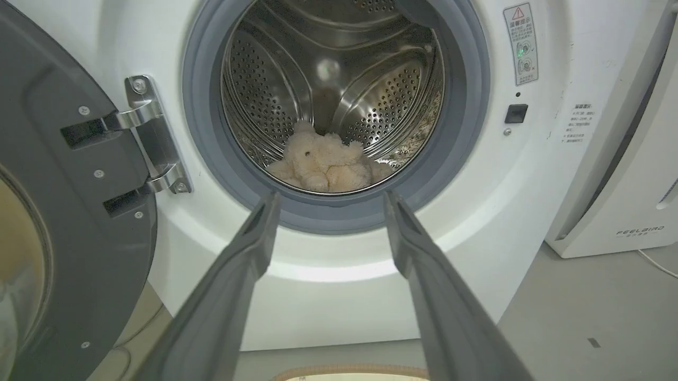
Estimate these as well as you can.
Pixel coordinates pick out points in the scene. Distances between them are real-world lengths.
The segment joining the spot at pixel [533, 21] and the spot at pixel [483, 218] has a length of 24.0 cm.
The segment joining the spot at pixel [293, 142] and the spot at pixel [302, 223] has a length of 21.3 cm.
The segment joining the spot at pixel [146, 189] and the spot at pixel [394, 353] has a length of 53.0 cm.
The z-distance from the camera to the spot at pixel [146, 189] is 28.0 cm.
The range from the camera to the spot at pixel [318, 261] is 41.3 cm.
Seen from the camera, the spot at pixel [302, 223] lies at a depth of 37.1 cm.
